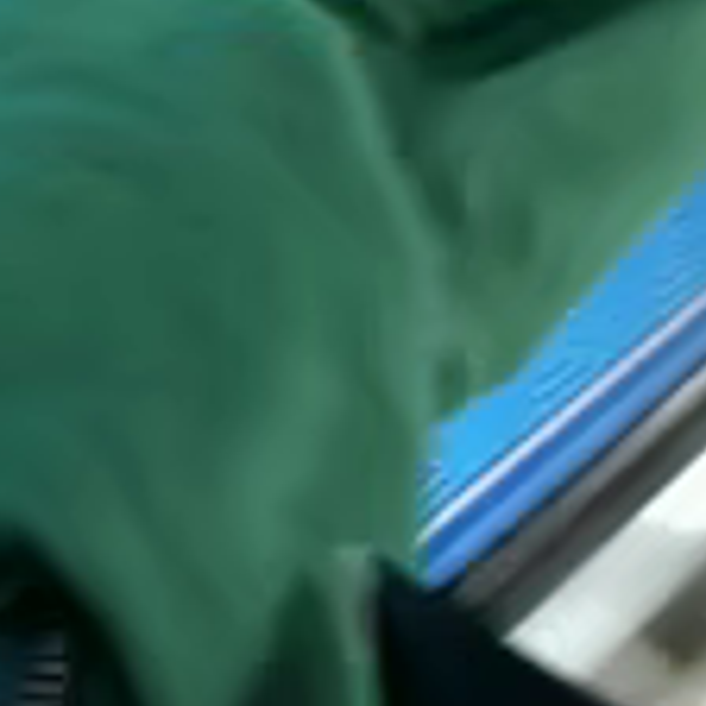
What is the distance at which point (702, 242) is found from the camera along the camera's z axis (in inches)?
30.03

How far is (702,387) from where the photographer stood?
0.752 m

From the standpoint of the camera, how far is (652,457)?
72.3 cm

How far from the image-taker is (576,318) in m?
0.706

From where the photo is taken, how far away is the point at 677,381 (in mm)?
741

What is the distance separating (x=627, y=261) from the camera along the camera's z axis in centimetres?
72.9

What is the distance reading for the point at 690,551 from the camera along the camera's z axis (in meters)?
0.733

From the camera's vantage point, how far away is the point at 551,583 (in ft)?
2.212

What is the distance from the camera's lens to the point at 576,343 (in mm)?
704
